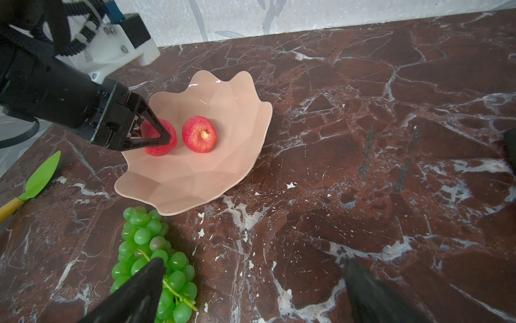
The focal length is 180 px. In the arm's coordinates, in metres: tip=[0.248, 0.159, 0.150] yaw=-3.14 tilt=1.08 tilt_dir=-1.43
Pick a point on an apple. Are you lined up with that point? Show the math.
Apple: pixel (199, 132)
Where the gripper would land if it went straight down: (281, 281)
Gap right in the image ≈ -0.107 m
Gap up in the image ≈ 0.192 m
Image right, in the arm's axes = (cos(yaw), sin(yaw)) = (cos(-3.14), sin(-3.14)) = (-1.000, -0.002)
Image up, in the arm's axes = (-sin(yaw), cos(yaw)) = (0.002, -1.000)
Move = gap right × image right + gap up × image up = -0.107 × (-1.000, -0.002) + 0.192 × (0.002, -1.000) = (0.107, -0.192) m
New position = tip + move = (0.248, 0.159) + (0.107, -0.192) = (0.355, -0.033) m
Length of the move = √(0.107² + (-0.192)²) = 0.220 m
Lined up (within 0.02 m)? 0.220 ≥ 0.02, so no
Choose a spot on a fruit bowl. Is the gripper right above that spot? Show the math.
Fruit bowl: pixel (176, 181)
Where the gripper would land if it went straight down: (281, 281)
Gap right in the image ≈ -0.153 m
Gap up in the image ≈ 0.130 m
Image right, in the arm's axes = (cos(yaw), sin(yaw)) = (cos(-3.14), sin(-3.14)) = (-1.000, -0.002)
Image up, in the arm's axes = (-sin(yaw), cos(yaw)) = (0.002, -1.000)
Move = gap right × image right + gap up × image up = -0.153 × (-1.000, -0.002) + 0.130 × (0.002, -1.000) = (0.153, -0.130) m
New position = tip + move = (0.248, 0.159) + (0.153, -0.130) = (0.401, 0.029) m
Length of the move = √(0.153² + (-0.130)²) = 0.201 m
Lined up (within 0.02 m)? 0.201 ≥ 0.02, so no
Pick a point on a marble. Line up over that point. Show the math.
Marble: pixel (380, 177)
Where the gripper would land if it went straight down: (281, 281)
Gap right in the image ≈ 0.141 m
Gap up in the image ≈ 0.106 m
Image right, in the arm's axes = (cos(yaw), sin(yaw)) = (cos(-3.14), sin(-3.14)) = (-1.000, -0.002)
Image up, in the arm's axes = (-sin(yaw), cos(yaw)) = (0.002, -1.000)
Move = gap right × image right + gap up × image up = 0.141 × (-1.000, -0.002) + 0.106 × (0.002, -1.000) = (-0.141, -0.106) m
New position = tip + move = (0.248, 0.159) + (-0.141, -0.106) = (0.107, 0.053) m
Length of the move = √((-0.141)² + (-0.106)²) = 0.176 m
Lined up before moving (within 0.02 m)? 0.176 ≥ 0.02, so no
